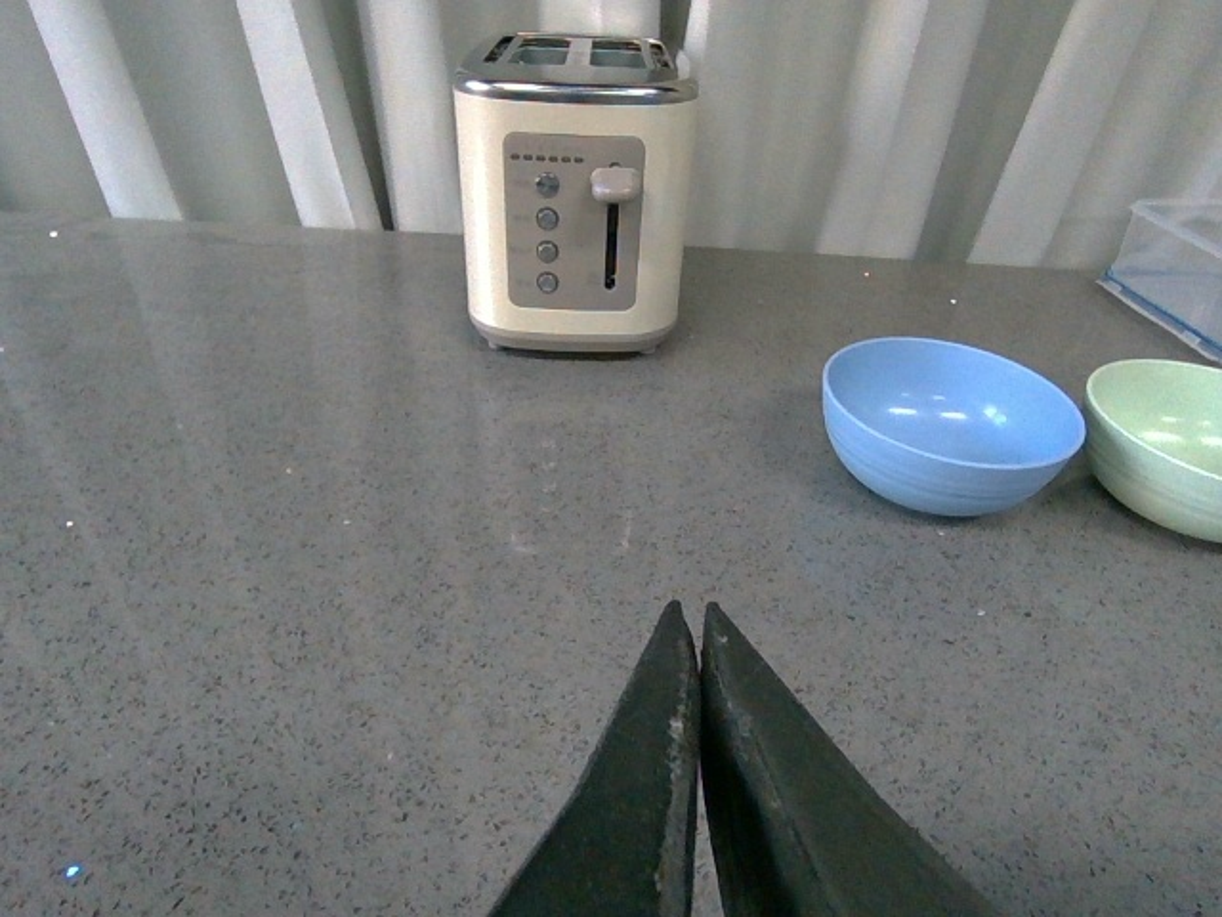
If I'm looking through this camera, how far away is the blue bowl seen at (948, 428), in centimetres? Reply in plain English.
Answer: The z-distance from the camera to the blue bowl seen at (948, 428) is 46.2cm.
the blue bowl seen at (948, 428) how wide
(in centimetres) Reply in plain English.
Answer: The estimated width of the blue bowl seen at (948, 428) is 13.0cm.
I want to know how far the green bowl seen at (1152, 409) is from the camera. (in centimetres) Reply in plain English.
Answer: Looking through the camera, the green bowl seen at (1152, 409) is about 46.7cm away.
